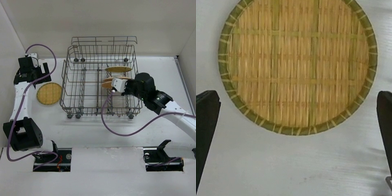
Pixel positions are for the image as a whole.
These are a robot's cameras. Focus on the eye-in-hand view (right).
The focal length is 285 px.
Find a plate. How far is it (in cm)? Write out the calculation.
Location: (297, 55)
Opposite edges: (218, 55), (377, 55)
Apparent size = 377 - 218 = 159 px
Real size: about 17.6 cm
Distance = focal length * real size / apparent size = 285 * 17.6 / 159 = 31.5 cm
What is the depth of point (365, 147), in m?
0.349
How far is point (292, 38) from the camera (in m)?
0.326
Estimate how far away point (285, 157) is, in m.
0.347
